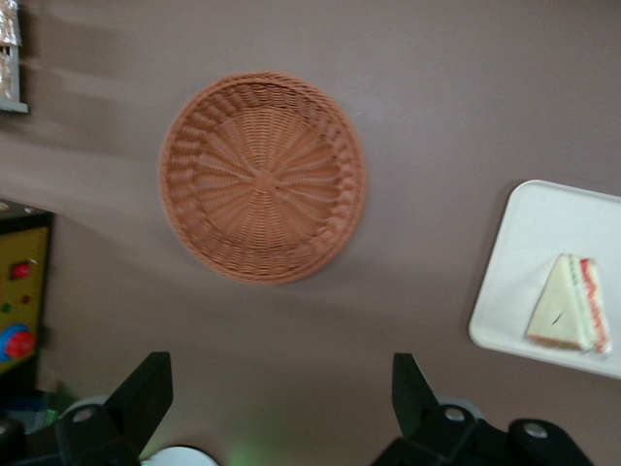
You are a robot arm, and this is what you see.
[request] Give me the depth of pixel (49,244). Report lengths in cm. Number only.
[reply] 62.2
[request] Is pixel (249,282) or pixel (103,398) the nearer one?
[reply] pixel (249,282)
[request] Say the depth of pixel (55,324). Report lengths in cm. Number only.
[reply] 64.8
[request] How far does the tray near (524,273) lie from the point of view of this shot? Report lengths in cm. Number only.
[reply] 57.0
